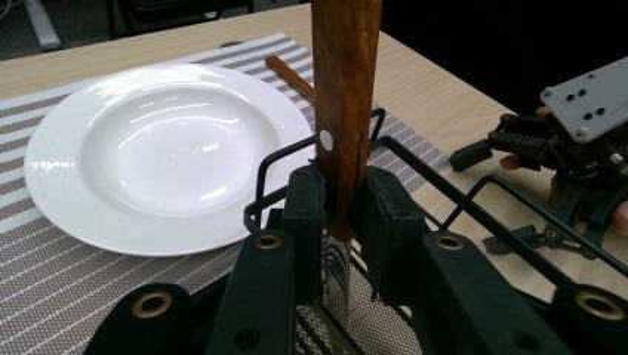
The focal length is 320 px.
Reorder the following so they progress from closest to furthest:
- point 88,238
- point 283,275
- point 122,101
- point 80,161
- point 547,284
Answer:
point 283,275, point 88,238, point 80,161, point 547,284, point 122,101

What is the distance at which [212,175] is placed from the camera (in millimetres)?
271

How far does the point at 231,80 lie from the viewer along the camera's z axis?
0.317 meters

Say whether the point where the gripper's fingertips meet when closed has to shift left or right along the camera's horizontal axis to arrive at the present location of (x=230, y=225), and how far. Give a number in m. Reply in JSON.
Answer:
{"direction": "left", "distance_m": 0.066}

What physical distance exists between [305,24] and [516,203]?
381mm

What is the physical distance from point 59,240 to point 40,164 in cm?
5.4

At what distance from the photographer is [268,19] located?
485mm

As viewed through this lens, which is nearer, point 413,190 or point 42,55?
point 413,190

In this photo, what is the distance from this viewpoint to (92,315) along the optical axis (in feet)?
0.645

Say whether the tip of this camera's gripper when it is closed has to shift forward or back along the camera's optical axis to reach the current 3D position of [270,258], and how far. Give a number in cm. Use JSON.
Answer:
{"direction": "back", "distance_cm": 4.8}

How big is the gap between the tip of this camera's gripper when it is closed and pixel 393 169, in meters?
0.219

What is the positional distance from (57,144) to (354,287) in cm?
24.3

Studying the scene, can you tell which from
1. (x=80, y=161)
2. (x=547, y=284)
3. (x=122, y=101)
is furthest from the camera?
(x=122, y=101)

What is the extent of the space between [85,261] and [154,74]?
6.94 inches

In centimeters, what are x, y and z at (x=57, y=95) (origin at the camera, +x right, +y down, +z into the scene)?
(-25.1, -8.1, 31.1)

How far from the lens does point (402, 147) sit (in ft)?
0.486

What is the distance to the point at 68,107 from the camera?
258 millimetres

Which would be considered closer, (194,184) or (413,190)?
(194,184)

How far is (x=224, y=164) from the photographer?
280mm

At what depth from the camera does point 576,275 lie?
0.880 ft

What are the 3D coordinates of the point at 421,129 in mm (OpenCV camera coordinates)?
(124, -56, 371)

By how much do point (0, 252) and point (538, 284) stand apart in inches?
15.48

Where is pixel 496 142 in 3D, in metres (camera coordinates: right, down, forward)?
(0.174, -0.033, 0.304)

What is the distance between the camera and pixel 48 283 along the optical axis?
204mm

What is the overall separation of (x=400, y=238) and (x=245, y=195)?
0.192 metres

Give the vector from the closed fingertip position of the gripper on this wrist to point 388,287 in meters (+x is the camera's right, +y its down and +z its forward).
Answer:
(0.009, 0.020, -0.034)

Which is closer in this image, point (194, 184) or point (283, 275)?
point (283, 275)
